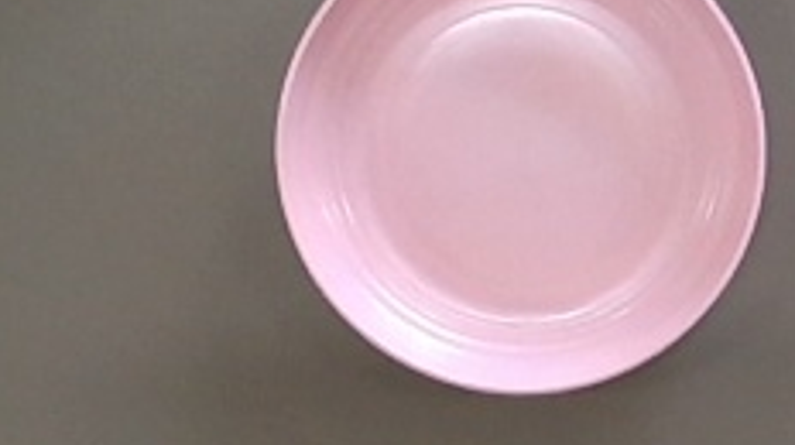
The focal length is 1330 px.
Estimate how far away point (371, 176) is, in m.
0.56
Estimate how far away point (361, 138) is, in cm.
55.8
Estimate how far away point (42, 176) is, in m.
0.57
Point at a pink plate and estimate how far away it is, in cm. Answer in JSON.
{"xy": [522, 107], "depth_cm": 55.8}
